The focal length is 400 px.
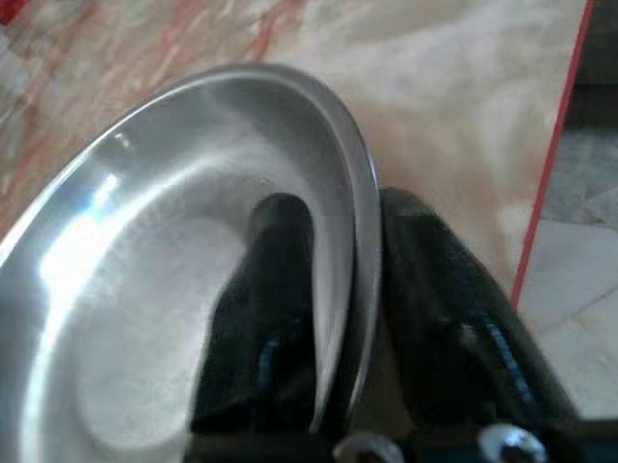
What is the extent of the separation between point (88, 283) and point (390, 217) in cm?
15.6

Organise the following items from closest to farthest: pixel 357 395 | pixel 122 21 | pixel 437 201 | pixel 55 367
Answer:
pixel 357 395, pixel 437 201, pixel 55 367, pixel 122 21

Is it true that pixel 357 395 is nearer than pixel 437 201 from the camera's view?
Yes

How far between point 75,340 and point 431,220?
0.159m

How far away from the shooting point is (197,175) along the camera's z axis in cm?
17.5

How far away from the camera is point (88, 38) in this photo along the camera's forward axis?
1.374 ft

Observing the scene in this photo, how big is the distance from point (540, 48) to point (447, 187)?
0.056m

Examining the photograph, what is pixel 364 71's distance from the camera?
0.531 ft

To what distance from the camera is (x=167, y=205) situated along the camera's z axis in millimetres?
180

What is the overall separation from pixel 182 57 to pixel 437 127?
0.686 ft

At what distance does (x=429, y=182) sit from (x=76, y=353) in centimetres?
15.6

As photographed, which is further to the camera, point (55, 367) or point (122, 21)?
point (122, 21)

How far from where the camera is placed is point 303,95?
134 millimetres

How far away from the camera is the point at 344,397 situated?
6.7 cm

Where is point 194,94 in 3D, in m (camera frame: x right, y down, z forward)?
(-0.049, -0.059, 0.168)

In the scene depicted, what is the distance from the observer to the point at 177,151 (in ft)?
0.594

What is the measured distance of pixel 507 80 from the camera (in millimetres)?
125

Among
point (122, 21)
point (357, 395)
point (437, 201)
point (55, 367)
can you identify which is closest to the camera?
point (357, 395)

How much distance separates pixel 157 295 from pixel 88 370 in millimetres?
40

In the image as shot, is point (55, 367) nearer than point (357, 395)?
No

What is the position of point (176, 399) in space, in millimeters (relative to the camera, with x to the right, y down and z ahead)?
(-43, 55, 128)

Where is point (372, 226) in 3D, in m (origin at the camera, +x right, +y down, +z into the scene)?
(0.014, -0.001, 0.087)

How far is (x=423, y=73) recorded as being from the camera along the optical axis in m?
0.145
